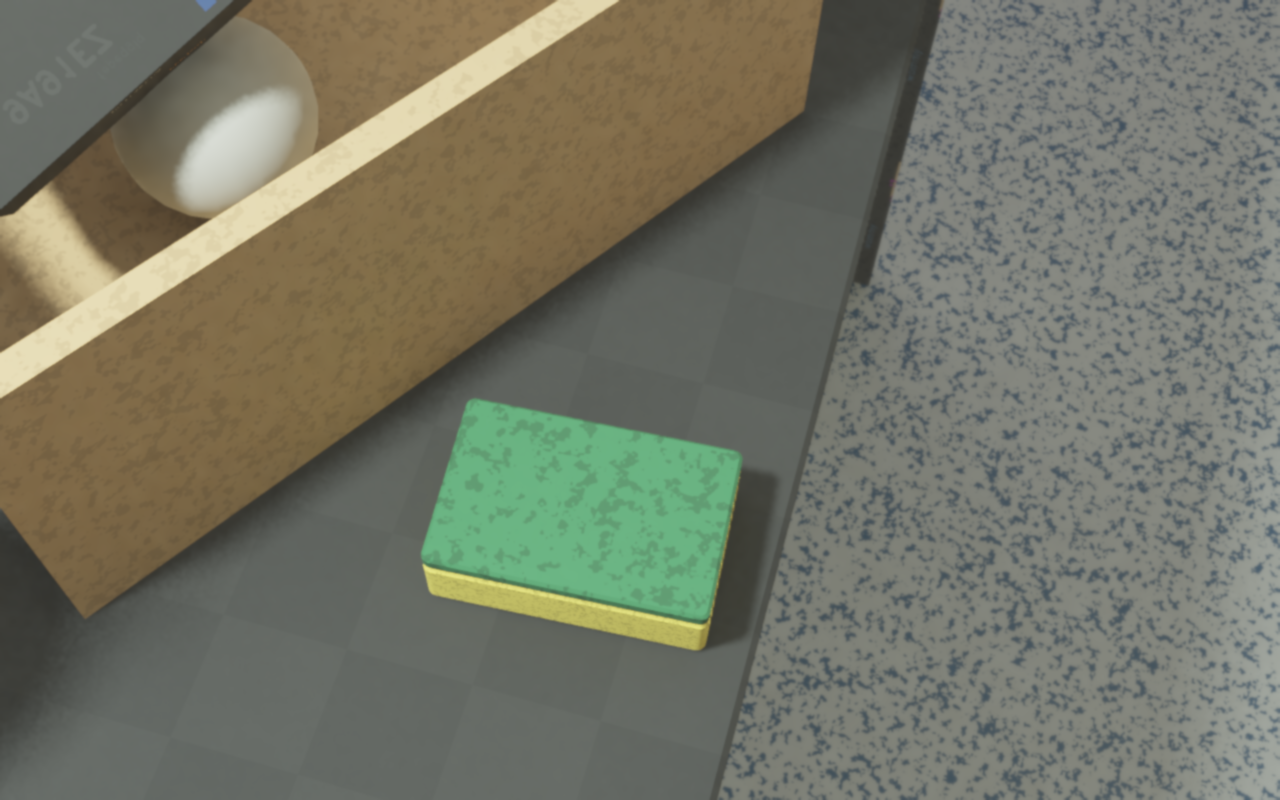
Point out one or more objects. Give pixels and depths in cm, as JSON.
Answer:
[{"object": "ball", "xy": [221, 123], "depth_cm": 50.7}]

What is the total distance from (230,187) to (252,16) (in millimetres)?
112

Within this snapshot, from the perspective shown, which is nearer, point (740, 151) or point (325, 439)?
point (325, 439)

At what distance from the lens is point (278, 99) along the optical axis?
51.7 cm

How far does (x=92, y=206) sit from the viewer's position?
1.837 feet

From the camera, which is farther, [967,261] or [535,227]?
[967,261]

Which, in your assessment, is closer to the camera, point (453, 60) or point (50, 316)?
point (50, 316)

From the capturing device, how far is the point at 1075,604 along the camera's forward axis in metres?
1.47

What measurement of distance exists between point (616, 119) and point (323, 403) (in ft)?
0.41

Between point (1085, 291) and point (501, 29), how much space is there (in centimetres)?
114.4

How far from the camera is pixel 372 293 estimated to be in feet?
1.56

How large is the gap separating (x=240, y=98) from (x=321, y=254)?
9.4 centimetres

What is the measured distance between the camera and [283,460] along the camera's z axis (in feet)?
1.66

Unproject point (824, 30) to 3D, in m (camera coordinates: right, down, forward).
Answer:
(0.069, -0.138, 0.609)

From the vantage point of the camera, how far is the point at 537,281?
1.773ft

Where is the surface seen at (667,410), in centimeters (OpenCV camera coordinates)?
(0.9, 0.3, 53.0)

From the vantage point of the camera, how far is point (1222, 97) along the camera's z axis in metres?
1.76

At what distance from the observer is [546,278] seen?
0.54m
